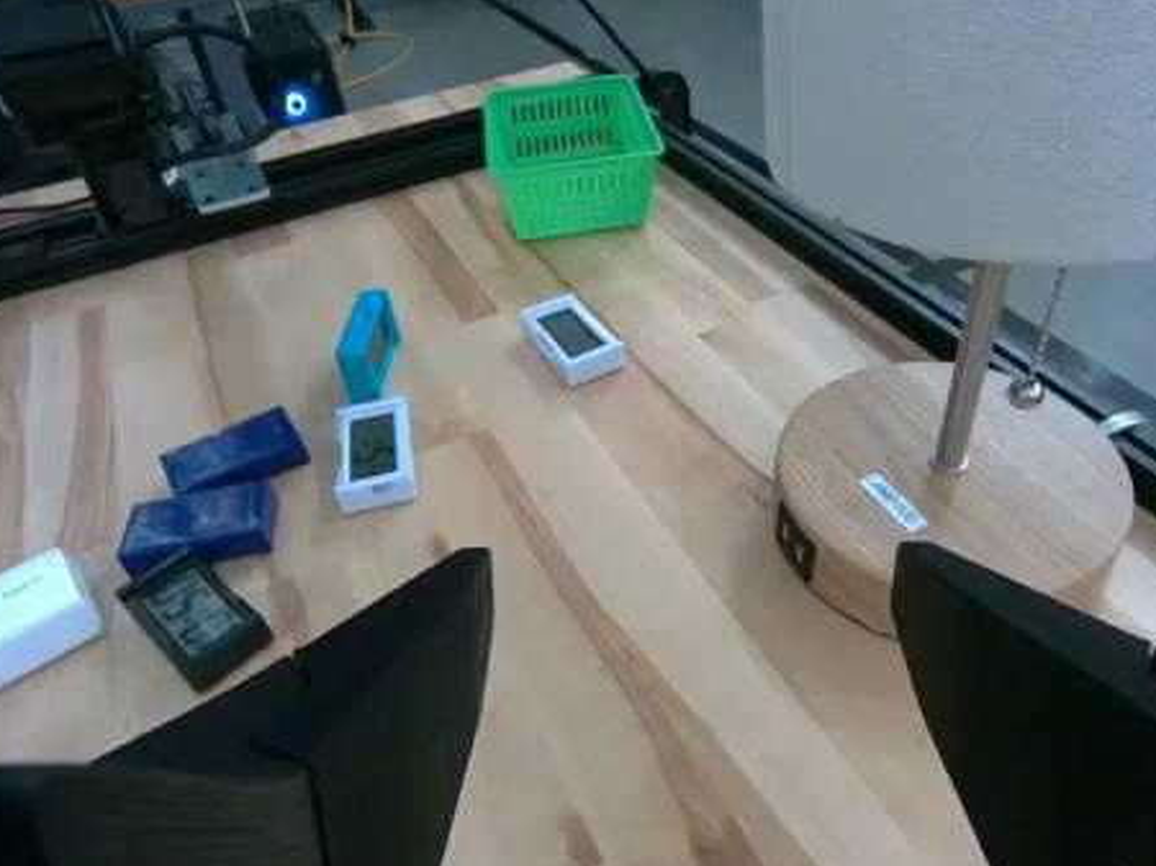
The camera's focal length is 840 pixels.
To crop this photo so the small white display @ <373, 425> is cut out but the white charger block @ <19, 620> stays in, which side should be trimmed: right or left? right
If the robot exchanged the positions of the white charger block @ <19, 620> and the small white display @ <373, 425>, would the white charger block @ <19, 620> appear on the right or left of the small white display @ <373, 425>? right
